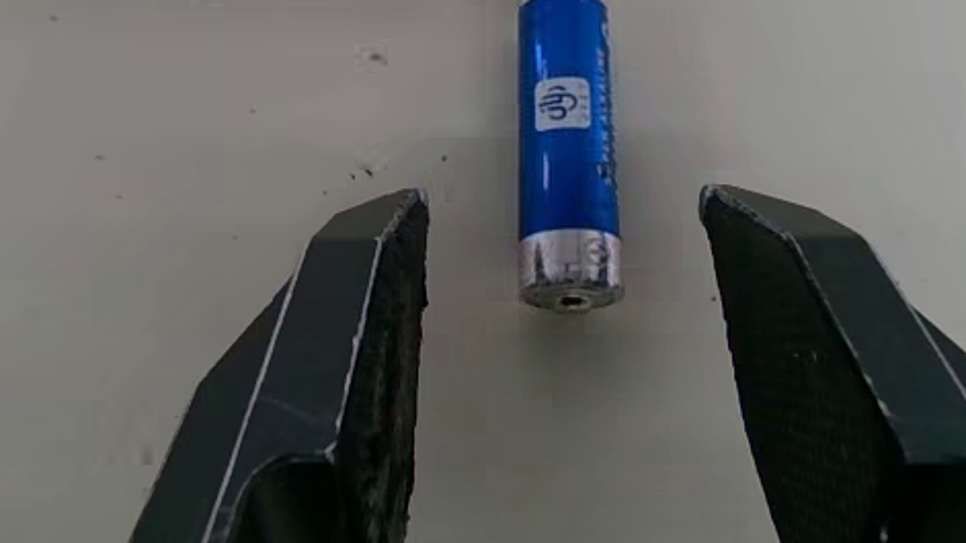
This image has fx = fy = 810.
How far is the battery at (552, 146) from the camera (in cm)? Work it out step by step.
True span ≈ 1.3 cm
Edge pixels: (519, 146), (614, 146)
Span in the image = 614 - 519 = 95 px
Distance = focal length · true span / span in the image = 810 · 1.3 / 95 = 11.1 cm
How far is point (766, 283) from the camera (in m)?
0.079
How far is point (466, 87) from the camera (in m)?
0.127
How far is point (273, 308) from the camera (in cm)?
6.8
